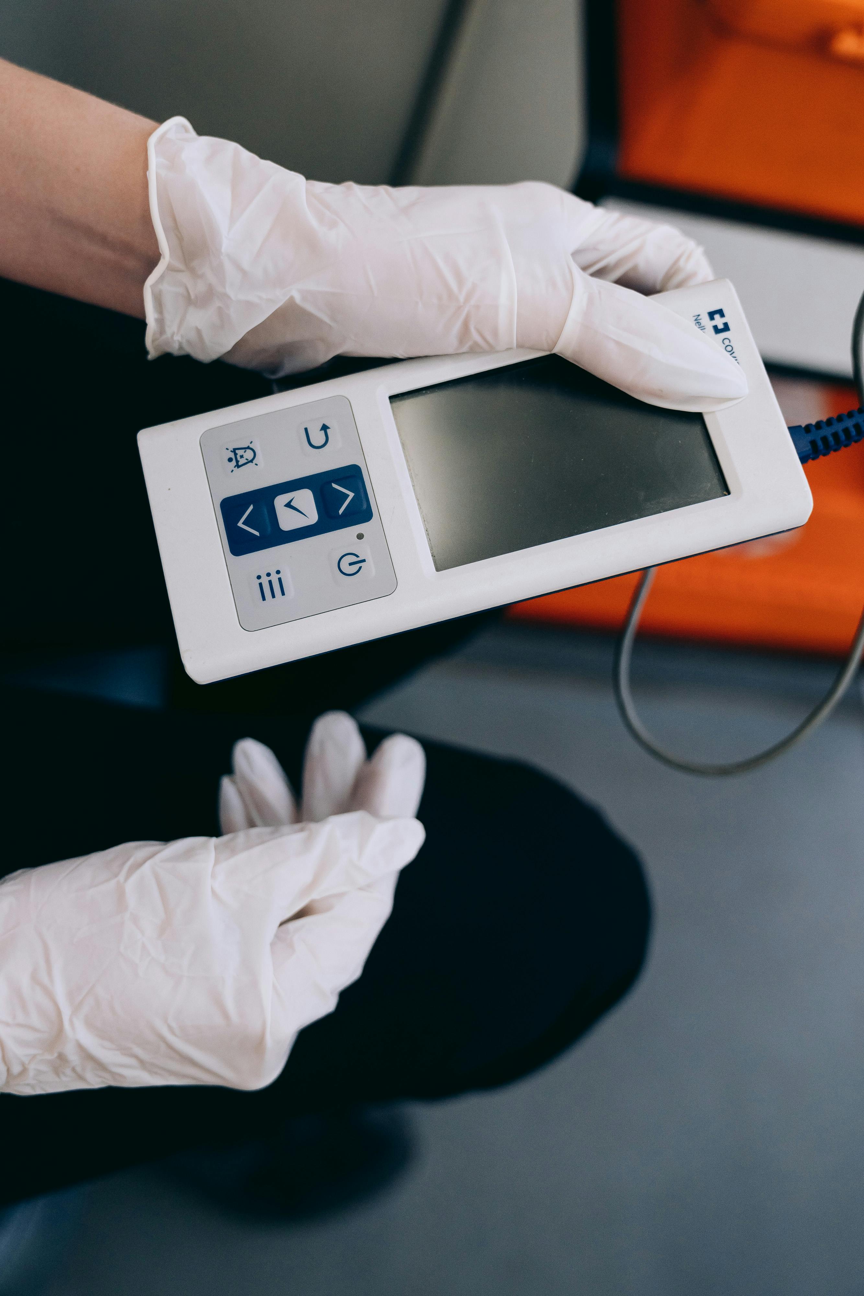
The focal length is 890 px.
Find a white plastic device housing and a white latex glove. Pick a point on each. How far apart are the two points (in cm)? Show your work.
White plastic device housing: at (403, 529), depth ≈ 21.6 cm
White latex glove: at (413, 272), depth ≈ 22.1 cm
Gap across the image ≈ 6.4 cm
Depth gap = 22.1 - 21.6 = 0.5 cm
Total distance = sqrt(gap across the image^2 + depth gap^2) = sqrt(6.4^2 + 0.5^2) = 6.4 cm
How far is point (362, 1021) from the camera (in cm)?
25.1
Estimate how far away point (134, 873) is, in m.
0.222
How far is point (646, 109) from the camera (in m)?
0.294
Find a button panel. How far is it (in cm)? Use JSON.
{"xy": [297, 514], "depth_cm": 22.1}
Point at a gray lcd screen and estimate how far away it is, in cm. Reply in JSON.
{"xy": [543, 459], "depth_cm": 21.6}
